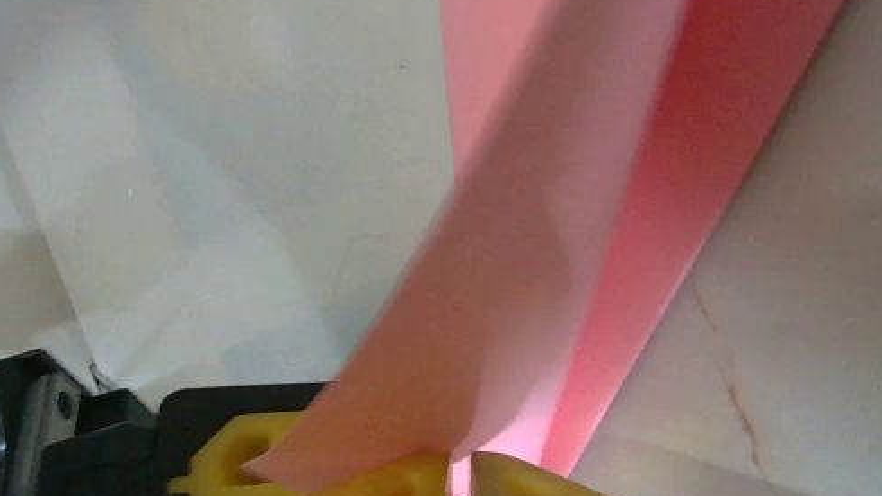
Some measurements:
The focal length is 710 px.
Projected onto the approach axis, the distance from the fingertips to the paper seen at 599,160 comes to 2cm.
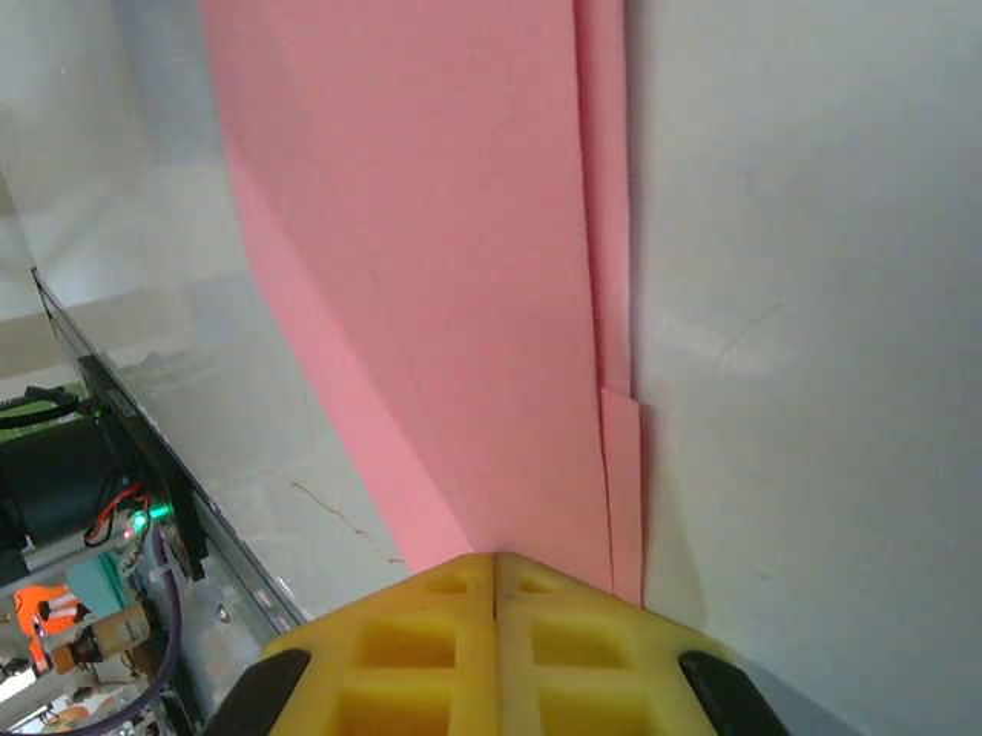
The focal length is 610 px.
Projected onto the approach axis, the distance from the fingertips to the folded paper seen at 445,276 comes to 1cm.
